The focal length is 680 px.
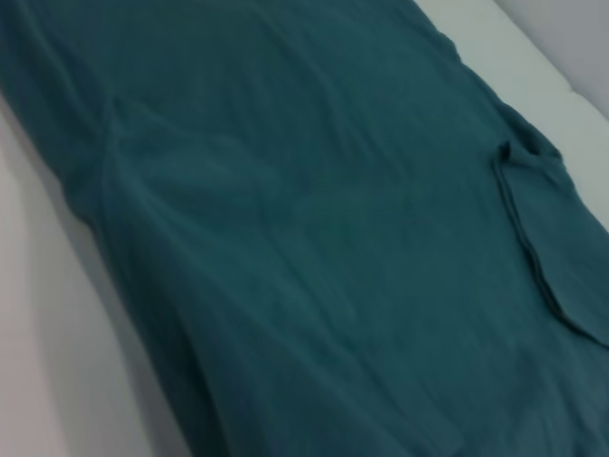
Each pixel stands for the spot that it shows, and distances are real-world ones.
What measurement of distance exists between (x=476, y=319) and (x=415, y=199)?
0.295 feet

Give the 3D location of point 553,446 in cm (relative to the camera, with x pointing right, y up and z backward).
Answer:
(12.3, -10.8, -34.1)

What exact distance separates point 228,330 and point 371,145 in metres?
0.232

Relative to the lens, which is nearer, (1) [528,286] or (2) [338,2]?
(1) [528,286]

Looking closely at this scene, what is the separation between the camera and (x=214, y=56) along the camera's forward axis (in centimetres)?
40.6

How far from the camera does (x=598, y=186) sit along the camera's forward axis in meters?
0.679

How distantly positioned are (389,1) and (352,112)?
0.267 metres

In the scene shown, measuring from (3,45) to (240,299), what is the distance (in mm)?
153

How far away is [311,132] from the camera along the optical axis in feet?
1.347

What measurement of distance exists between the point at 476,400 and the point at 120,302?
0.177 m

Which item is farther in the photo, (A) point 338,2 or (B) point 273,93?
(A) point 338,2

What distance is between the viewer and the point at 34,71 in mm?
294

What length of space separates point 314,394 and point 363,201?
15.9 cm

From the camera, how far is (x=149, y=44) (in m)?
0.374

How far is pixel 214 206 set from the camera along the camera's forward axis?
1.000 feet

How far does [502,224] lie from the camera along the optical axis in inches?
18.90

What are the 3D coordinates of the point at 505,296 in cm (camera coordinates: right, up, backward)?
(12.2, -4.1, -41.5)

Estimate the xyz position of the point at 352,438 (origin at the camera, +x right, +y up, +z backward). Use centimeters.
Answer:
(1.8, -7.9, -25.7)

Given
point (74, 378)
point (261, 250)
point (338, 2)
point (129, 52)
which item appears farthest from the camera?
point (338, 2)

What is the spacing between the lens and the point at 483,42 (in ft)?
2.633

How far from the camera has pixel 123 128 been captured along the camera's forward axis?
0.968 feet

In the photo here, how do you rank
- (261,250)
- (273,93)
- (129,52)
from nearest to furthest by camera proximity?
(261,250)
(129,52)
(273,93)

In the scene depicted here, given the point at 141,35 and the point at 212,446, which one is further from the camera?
the point at 141,35
